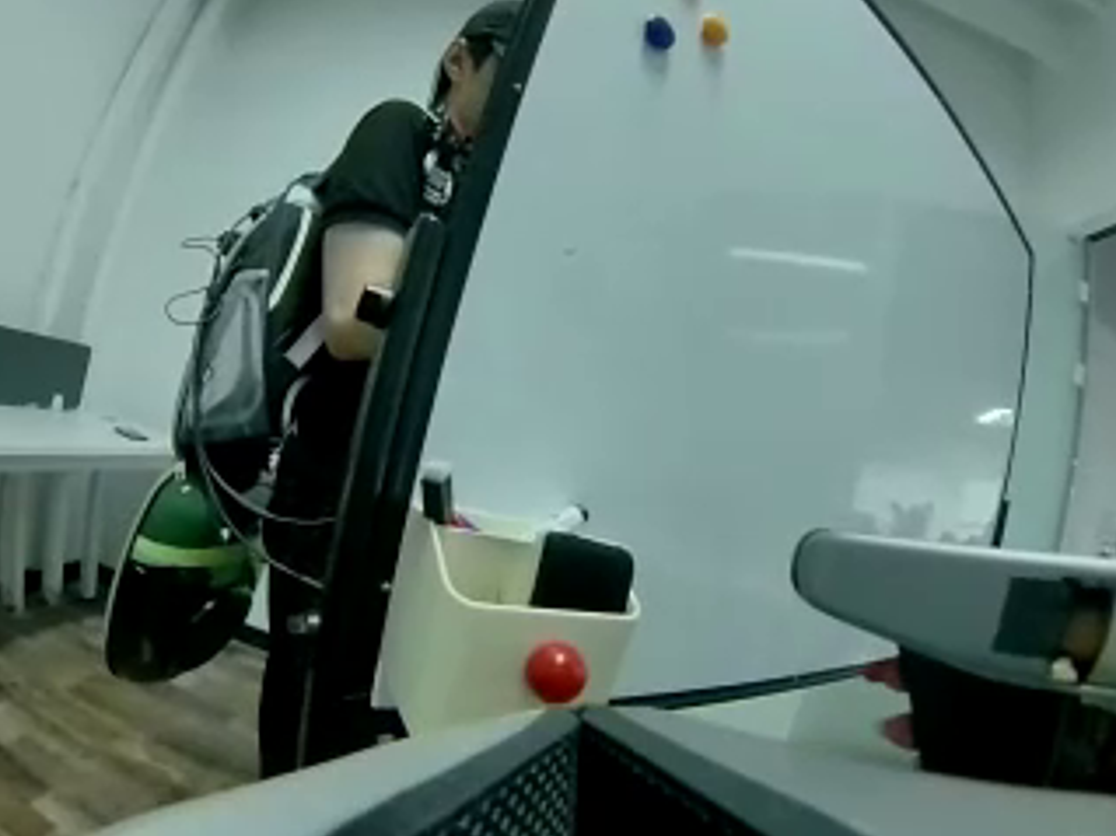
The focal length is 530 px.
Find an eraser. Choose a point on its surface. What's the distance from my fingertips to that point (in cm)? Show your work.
Where the fingertips would meet: at (597, 698), depth ~ 11.0 cm
Eraser: at (582, 575), depth ~ 28.6 cm
Ahead = object depth - fingertip depth = 28.6 - 11.0 = 17.6 cm
Right of the fingertips ~ 0.4 cm
Down from the fingertips ~ 1.2 cm
Total distance = sqrt(ahead**2 + right**2 + down**2) = sqrt(17.6**2 + 0.4**2 + 1.2**2) = 17.6 cm
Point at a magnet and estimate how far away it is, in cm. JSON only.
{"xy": [551, 673], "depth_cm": 24.3}
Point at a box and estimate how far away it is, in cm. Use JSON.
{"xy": [453, 631], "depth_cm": 23.8}
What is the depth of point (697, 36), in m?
0.380
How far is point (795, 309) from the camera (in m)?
0.475
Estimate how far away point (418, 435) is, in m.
0.313
